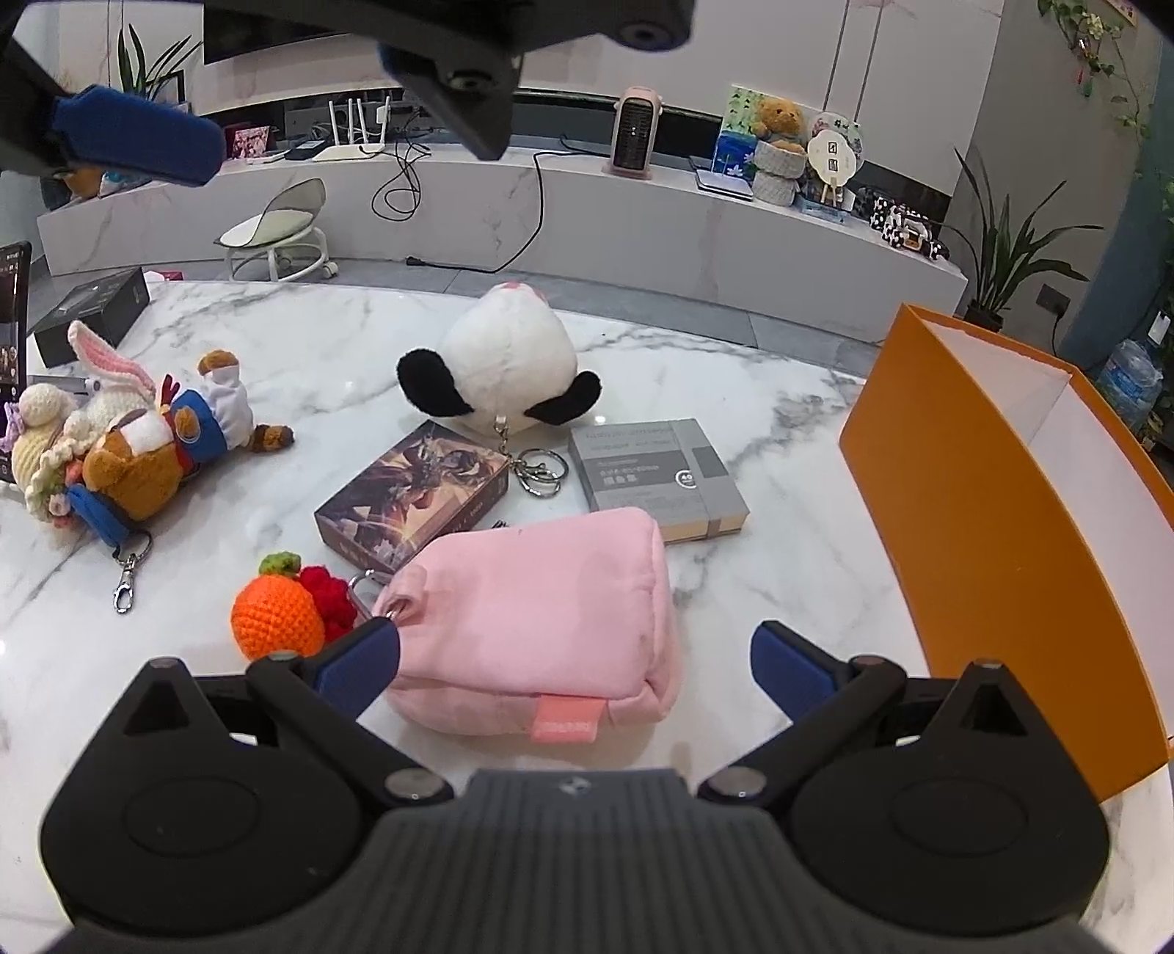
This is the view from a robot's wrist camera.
**Would `dist(the plush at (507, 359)) > dist(the pink pouch)` evaluate to true, with dist measured from the camera?**
Yes.

**Someone ordered these by distance from the lens, farthest first: the plush, then the pink pouch. Is that wrong or correct?**
Correct.

**Which of the plush or the pink pouch survives longer if the picture is cropped downward from its top?**
The pink pouch.

